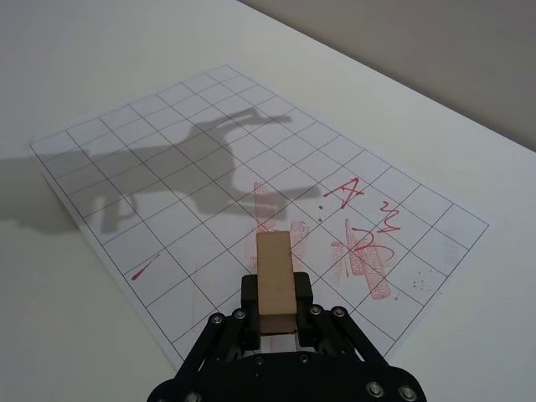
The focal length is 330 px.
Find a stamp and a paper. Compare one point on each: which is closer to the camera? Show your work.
Stamp: at (275, 276), depth ~ 16.3 cm
Paper: at (167, 167), depth ~ 24.9 cm
Comparison: 16.3 < 24.9
Answer: stamp
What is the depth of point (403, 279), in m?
0.194
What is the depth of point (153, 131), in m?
0.271
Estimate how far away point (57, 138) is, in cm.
27.0
